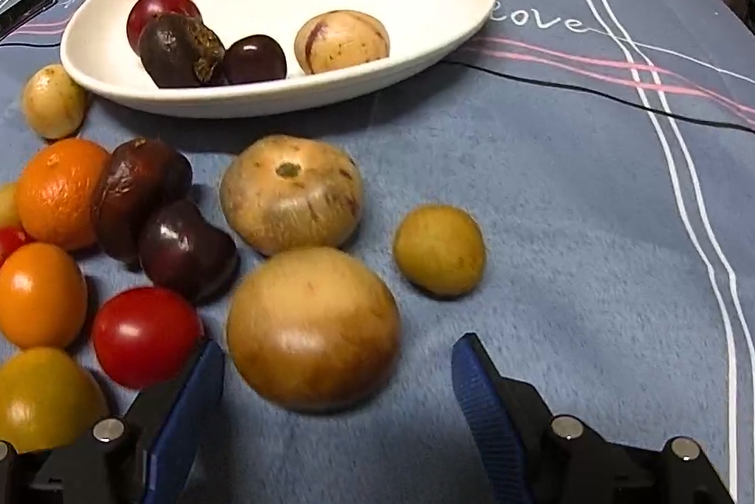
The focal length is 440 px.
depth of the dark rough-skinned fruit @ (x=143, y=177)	0.123 metres
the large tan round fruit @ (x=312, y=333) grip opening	0.044 metres
